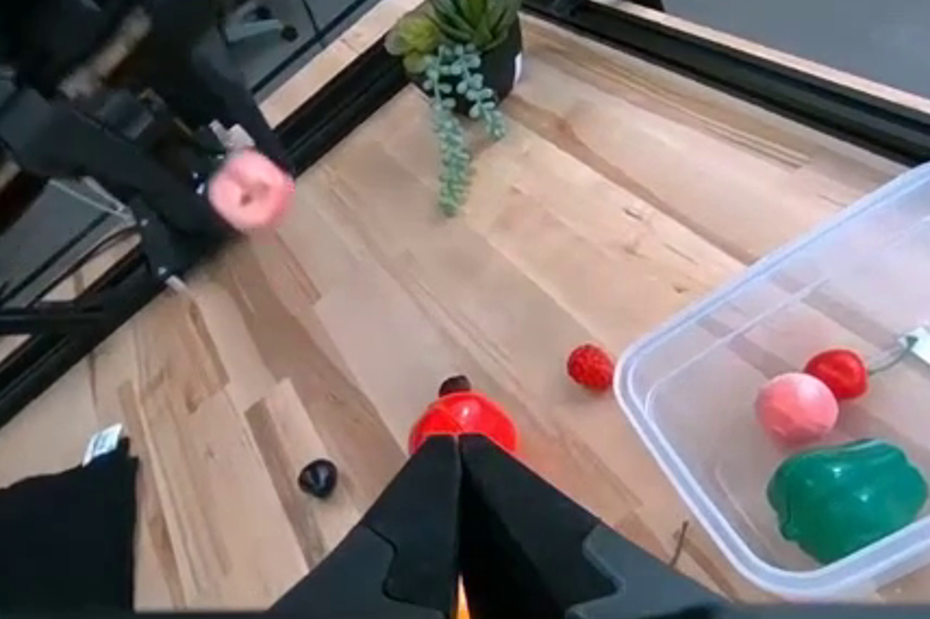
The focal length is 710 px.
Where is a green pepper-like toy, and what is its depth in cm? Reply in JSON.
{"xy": [848, 491], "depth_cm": 27.4}
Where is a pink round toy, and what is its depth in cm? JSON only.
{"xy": [796, 405], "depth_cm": 31.4}
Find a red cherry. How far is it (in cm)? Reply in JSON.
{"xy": [839, 365], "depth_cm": 32.4}
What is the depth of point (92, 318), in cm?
69.8
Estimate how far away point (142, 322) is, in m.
0.696
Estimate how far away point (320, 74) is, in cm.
80.0
